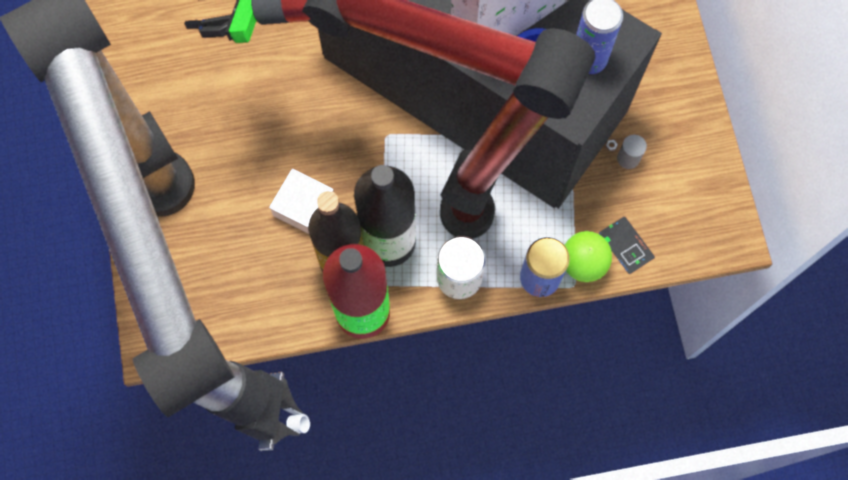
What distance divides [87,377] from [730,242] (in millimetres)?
1524

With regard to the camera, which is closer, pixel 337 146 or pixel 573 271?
pixel 573 271

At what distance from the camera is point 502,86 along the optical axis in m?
1.58

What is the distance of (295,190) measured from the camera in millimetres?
1786

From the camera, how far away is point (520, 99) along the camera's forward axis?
123.9 cm

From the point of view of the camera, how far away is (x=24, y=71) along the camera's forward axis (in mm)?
2792

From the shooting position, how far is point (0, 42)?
2.81 m

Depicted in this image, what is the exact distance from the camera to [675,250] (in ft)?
5.92

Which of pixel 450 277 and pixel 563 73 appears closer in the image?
pixel 563 73

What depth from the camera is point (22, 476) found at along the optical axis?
250.1 centimetres

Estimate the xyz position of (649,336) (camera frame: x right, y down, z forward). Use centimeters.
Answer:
(53.0, 22.7, 259.5)

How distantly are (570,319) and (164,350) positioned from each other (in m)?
1.48

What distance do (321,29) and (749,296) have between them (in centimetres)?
102.5

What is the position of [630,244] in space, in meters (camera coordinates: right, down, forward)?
(0.338, 0.007, 1.805)

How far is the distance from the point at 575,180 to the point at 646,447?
3.186 ft

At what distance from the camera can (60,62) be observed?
1.22 m

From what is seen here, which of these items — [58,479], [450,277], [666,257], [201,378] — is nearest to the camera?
[201,378]
